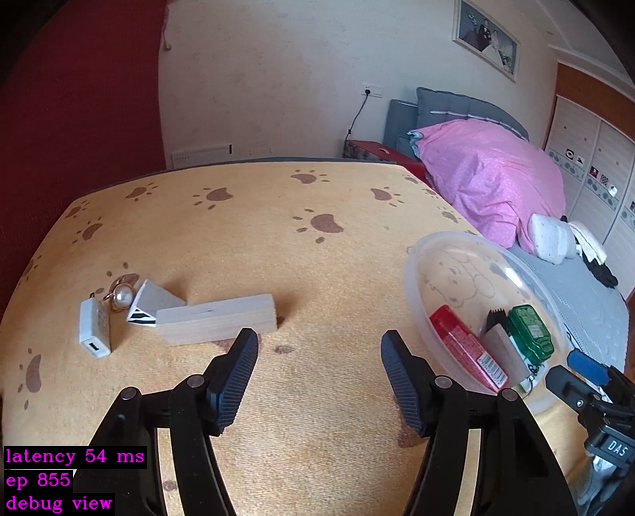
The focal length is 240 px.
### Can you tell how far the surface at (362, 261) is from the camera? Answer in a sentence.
The distance between the lens and the surface at (362, 261) is 25.7 centimetres.

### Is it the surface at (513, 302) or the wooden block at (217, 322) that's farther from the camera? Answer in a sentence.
Between the surface at (513, 302) and the wooden block at (217, 322), the more distant from the lens is the surface at (513, 302).

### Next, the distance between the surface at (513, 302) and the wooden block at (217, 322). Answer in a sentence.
A string stretched from the surface at (513, 302) to the wooden block at (217, 322) would measure 33.0 centimetres.

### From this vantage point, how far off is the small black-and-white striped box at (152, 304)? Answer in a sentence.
Relative to the camera, the small black-and-white striped box at (152, 304) sits at a depth of 16.3 centimetres.

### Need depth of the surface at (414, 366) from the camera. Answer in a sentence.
The camera sees the surface at (414, 366) at a depth of 8.4 centimetres.

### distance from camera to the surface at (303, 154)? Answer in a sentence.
Looking through the camera, the surface at (303, 154) is about 153.9 centimetres away.

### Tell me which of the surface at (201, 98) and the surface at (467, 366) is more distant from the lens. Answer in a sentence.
Of the surface at (201, 98) and the surface at (467, 366), the more remote from the camera is the surface at (201, 98).

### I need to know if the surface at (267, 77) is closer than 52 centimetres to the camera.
no

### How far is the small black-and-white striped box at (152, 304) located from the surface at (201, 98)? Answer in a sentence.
The actual distance between the small black-and-white striped box at (152, 304) and the surface at (201, 98) is close to 150.9 centimetres.

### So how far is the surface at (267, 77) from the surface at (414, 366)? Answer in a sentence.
The segment joining the surface at (267, 77) and the surface at (414, 366) has a length of 162.6 centimetres.

